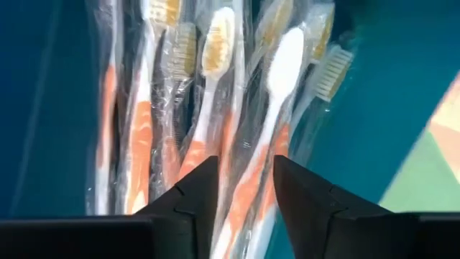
Q: In the camera on the hand, the wrapped orange-handled toothbrush at (267,129) is how much up or down from the gripper center line in centimeters?
A: 1.3 centimeters up
Q: What distance separates the wrapped orange-handled toothbrush at (267,129) from the camera in centimeters?
A: 11.8 centimeters
Q: How far apart sideways are the gripper tips and the wrapped orange-handled toothbrush at (267,129), and in what direction in centimeters?
A: 0.9 centimeters to the right
